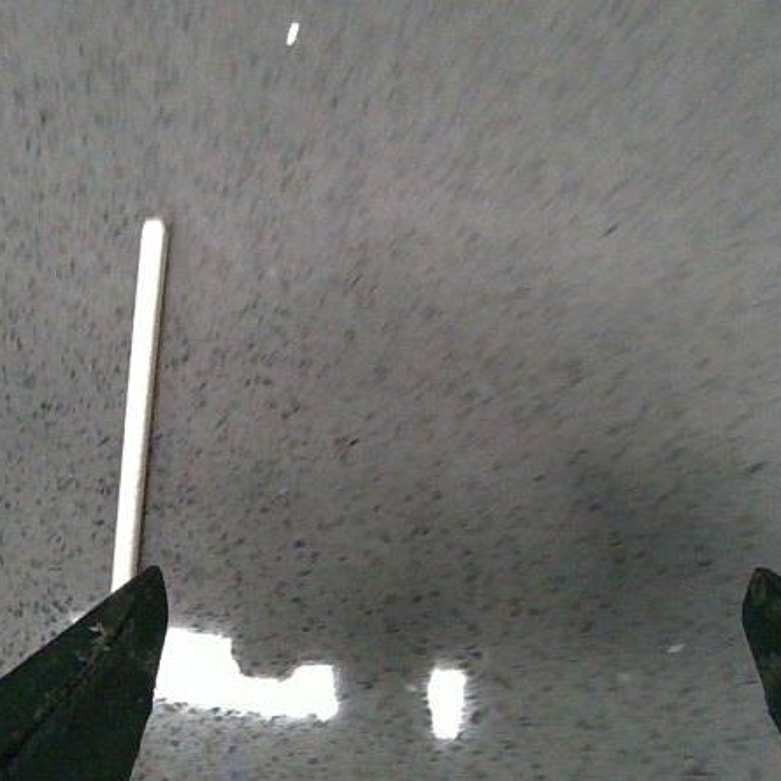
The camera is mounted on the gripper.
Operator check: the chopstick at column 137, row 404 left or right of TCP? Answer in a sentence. To center on the chopstick at column 137, row 404, the arm must translate left.
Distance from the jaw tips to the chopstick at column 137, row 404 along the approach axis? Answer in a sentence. Counting only the direction the gripper points, the chopstick at column 137, row 404 is ahead of the jaw tips by 0.113 metres.
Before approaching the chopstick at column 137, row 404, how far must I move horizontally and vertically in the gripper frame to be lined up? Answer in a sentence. To line the gripper up with the chopstick at column 137, row 404 in its own frame, it should move 0.084 metres to the left and 0.031 metres down.
